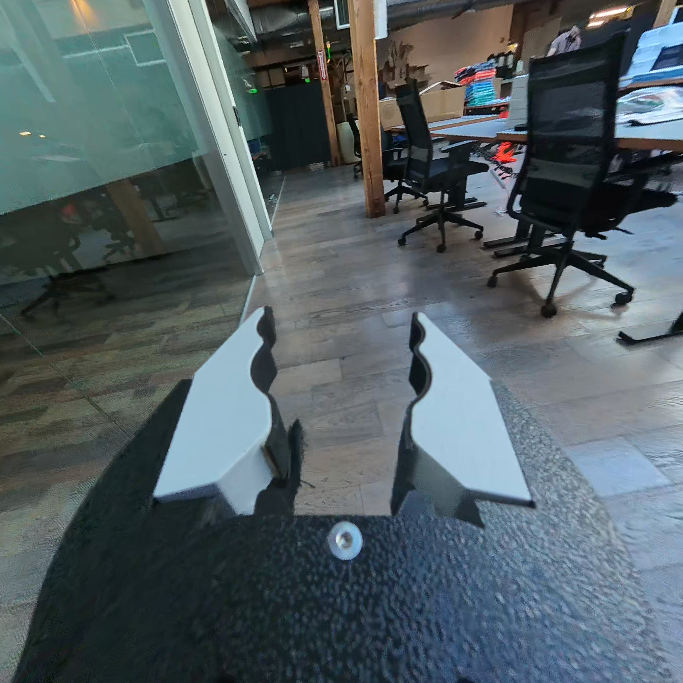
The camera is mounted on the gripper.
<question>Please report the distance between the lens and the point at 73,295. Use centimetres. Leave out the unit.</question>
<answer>287.2</answer>
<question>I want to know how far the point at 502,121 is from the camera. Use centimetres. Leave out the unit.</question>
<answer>242.5</answer>
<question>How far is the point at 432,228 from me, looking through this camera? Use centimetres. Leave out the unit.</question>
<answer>274.9</answer>
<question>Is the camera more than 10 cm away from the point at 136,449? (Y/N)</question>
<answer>N</answer>
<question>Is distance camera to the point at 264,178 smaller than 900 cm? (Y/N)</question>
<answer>Y</answer>
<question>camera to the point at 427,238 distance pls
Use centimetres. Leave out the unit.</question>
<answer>258.7</answer>
